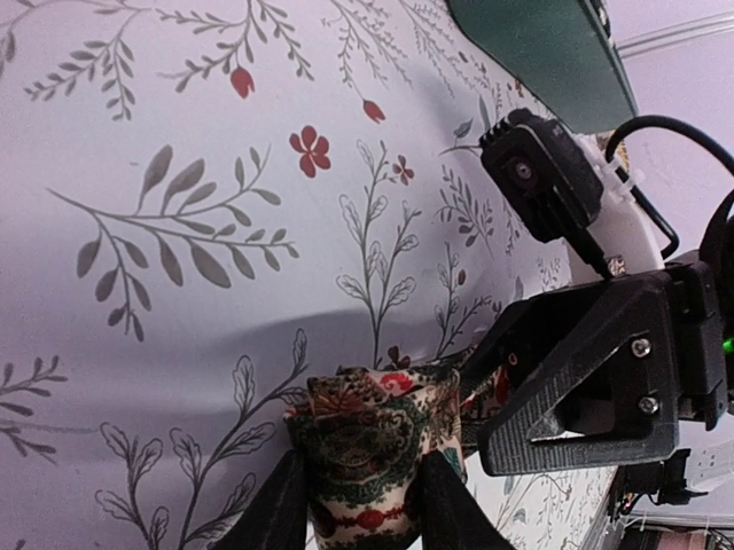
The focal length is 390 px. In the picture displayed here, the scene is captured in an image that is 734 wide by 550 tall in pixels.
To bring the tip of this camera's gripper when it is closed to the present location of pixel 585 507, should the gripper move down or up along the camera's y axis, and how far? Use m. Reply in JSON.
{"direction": "down", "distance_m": 0.208}

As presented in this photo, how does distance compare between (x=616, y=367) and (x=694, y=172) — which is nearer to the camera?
(x=616, y=367)

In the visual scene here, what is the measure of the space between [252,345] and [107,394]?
0.132 feet

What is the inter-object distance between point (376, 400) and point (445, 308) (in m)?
0.079

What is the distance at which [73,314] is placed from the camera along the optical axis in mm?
68

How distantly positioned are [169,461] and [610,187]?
0.581 feet

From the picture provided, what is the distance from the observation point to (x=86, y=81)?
0.235ft

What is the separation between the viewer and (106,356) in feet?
0.237

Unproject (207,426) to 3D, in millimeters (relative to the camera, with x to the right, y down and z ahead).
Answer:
(-39, 39, 87)

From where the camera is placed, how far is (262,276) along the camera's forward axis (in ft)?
0.340

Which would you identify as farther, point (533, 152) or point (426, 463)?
point (533, 152)

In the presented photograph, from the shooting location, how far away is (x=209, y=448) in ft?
0.282

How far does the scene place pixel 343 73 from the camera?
135mm

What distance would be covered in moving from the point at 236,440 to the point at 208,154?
7.6cm

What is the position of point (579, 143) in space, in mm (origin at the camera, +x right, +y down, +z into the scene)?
(86, -50, 134)

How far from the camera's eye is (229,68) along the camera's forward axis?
0.101m

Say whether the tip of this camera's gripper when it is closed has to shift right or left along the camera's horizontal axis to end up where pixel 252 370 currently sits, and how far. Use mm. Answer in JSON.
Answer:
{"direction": "left", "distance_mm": 30}

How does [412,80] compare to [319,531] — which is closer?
[319,531]

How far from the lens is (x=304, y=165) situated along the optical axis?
11.8cm

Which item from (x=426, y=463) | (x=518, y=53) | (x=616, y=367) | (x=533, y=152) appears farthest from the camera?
(x=518, y=53)

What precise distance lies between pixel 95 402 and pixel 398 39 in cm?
18.4

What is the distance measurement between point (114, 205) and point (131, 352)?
0.034m

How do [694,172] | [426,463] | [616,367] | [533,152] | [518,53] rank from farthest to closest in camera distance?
[694,172]
[518,53]
[533,152]
[616,367]
[426,463]

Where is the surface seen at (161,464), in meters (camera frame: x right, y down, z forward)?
(-0.048, 0.046, 0.077)

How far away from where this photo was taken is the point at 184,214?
0.090 metres

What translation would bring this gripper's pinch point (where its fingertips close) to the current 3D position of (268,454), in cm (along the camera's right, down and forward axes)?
(-2.6, -0.1, 0.4)

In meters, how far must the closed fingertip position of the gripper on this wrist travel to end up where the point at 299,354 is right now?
0.037
